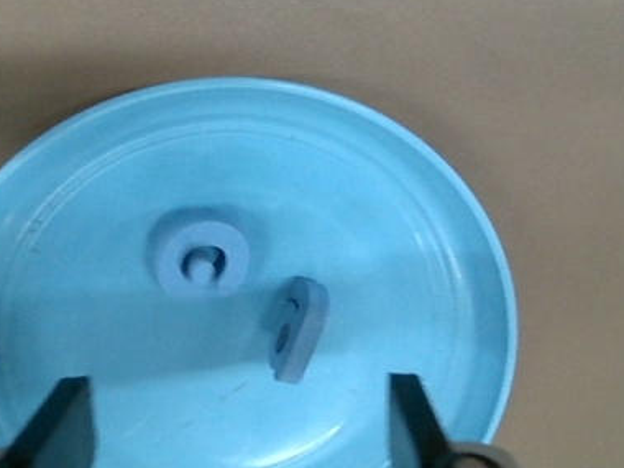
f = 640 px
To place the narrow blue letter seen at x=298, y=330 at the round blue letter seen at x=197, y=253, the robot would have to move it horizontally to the left in the image.
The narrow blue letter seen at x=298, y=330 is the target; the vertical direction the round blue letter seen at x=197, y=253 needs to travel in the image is down.
